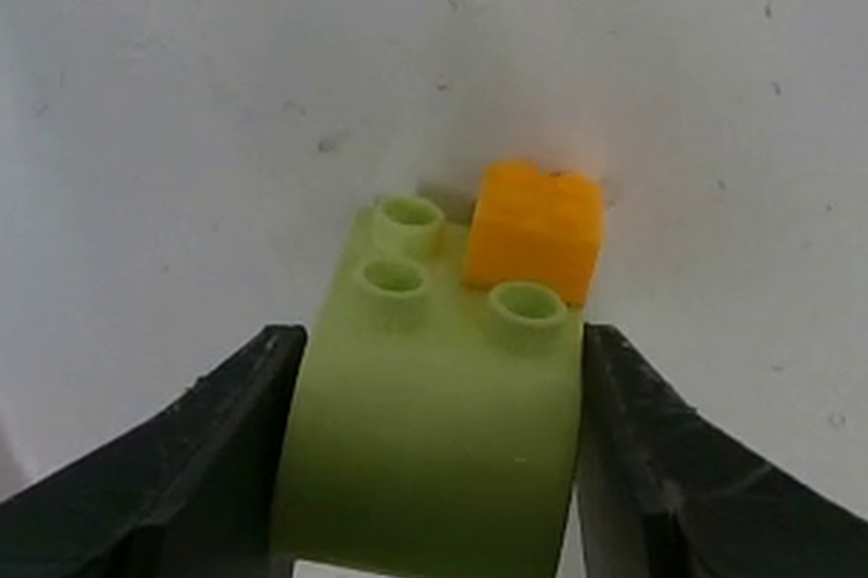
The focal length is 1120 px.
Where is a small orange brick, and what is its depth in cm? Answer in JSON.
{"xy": [536, 232], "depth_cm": 13.6}
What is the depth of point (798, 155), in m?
0.143
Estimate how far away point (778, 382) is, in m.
0.157
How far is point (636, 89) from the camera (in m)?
0.143
